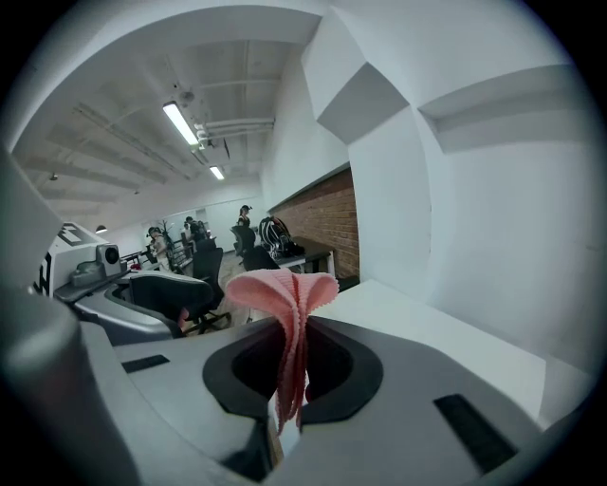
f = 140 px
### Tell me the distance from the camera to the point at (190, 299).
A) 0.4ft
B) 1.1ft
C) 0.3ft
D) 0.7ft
A

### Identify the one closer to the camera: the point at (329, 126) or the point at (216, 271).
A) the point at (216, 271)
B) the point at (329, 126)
B

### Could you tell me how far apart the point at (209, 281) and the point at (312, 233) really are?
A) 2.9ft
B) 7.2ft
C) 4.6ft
C

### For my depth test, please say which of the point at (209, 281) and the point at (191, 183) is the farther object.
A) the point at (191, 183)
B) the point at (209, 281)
A

